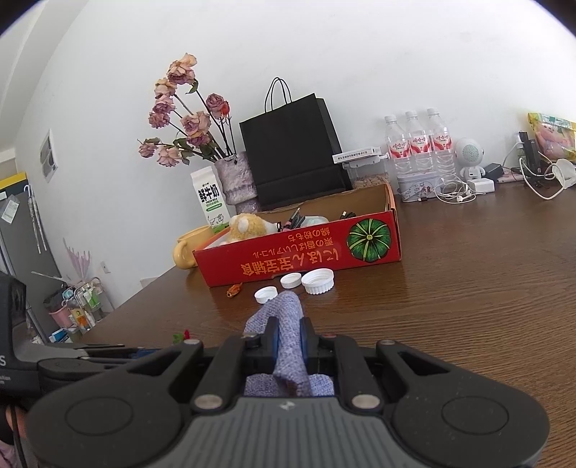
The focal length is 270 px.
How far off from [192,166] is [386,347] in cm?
103.1

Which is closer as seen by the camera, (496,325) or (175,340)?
(496,325)

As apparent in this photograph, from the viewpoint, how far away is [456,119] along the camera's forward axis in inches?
22.47

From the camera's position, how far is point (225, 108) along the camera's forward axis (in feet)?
1.92

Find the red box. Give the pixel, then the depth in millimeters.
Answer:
(298,252), 378 millimeters

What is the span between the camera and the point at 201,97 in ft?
2.64

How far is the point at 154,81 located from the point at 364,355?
48.85 inches

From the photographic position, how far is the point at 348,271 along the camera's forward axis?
0.36m

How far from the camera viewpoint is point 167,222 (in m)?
1.12

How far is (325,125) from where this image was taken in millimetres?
620

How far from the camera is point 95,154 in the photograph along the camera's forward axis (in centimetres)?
113.6

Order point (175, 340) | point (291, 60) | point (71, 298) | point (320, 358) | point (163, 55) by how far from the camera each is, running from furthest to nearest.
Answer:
1. point (71, 298)
2. point (163, 55)
3. point (291, 60)
4. point (175, 340)
5. point (320, 358)

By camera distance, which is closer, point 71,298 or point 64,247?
point 71,298

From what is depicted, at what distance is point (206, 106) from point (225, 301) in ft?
1.83

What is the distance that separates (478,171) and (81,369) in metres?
0.84

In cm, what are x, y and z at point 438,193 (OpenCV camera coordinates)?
(36.2, -16.0, 56.1)

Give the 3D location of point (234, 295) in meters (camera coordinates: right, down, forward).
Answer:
(-0.082, 0.053, 0.402)

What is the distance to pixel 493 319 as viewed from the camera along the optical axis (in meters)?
0.18
